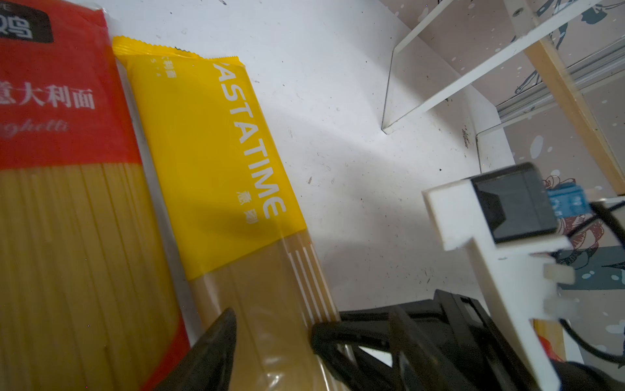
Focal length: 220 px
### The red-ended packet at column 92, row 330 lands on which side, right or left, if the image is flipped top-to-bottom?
left

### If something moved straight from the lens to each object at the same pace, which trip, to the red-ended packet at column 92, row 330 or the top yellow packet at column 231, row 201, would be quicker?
the red-ended packet

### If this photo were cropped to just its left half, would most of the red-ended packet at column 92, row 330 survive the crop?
yes

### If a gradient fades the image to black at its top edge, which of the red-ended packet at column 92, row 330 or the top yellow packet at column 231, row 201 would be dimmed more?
the top yellow packet

